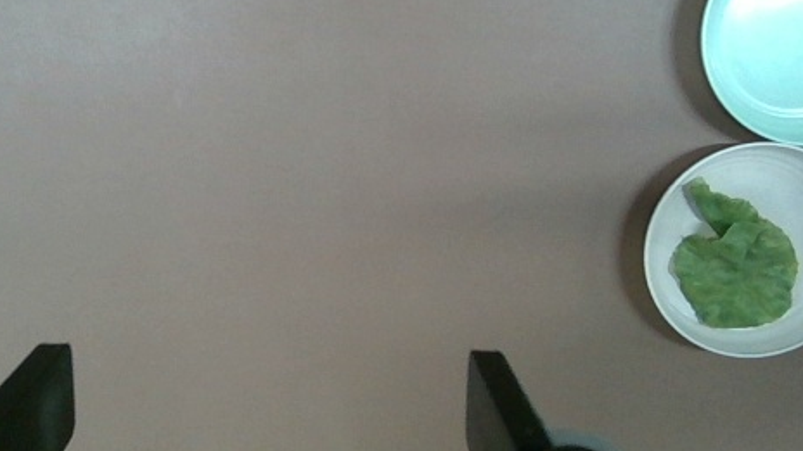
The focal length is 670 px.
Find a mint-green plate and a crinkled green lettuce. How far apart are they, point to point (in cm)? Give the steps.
Mint-green plate: at (783, 11), depth ≈ 58.0 cm
Crinkled green lettuce: at (736, 273), depth ≈ 60.2 cm
Difference across the image ≈ 23.6 cm
Depth difference = 60.2 - 58.0 = 2.2 cm
Total distance = √(difference across the image² + depth difference²) = √(23.6² + 2.2²) = 23.7 cm
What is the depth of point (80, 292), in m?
0.64
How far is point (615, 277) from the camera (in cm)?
62.1
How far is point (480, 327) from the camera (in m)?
0.63
